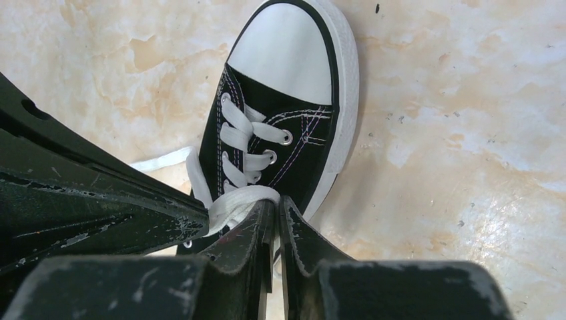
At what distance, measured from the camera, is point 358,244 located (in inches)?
7.24

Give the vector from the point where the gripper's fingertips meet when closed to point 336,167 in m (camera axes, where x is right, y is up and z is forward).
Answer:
(0.035, 0.018, 0.019)

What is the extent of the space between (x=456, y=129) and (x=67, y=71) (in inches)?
13.58

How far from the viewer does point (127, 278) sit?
3.2cm

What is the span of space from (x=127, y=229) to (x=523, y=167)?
7.54 inches

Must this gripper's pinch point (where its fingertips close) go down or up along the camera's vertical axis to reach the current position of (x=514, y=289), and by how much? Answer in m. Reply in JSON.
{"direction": "down", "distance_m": 0.048}

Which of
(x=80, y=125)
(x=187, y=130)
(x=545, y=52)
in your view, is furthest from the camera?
(x=80, y=125)

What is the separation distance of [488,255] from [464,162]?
5.3cm

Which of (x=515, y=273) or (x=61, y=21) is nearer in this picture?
(x=515, y=273)

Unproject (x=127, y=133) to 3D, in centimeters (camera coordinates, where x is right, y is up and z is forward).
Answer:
(-14.0, 2.6, 25.8)

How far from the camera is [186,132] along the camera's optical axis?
0.232 meters

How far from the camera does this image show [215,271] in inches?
1.52

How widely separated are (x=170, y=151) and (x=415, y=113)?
7.36 inches

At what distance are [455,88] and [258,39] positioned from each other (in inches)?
4.38

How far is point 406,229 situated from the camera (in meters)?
0.172

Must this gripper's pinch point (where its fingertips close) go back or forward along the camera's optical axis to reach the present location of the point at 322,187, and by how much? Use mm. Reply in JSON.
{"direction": "forward", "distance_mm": 21}

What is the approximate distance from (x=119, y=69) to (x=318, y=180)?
21.3 centimetres

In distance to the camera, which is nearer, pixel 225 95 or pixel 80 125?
pixel 225 95

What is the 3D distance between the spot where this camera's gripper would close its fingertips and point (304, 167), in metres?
0.029

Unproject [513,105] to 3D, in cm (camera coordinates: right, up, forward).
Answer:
(11.9, 2.9, 14.7)

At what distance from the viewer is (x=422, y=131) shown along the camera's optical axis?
0.540 feet

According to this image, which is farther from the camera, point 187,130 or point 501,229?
point 187,130

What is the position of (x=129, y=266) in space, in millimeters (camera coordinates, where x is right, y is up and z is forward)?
(-18, -12, 33)

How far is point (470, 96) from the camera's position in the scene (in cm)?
15.4

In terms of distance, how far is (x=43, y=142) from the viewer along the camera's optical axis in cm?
9.6

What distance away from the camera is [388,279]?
32 millimetres

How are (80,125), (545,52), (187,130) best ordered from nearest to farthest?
(545,52) < (187,130) < (80,125)
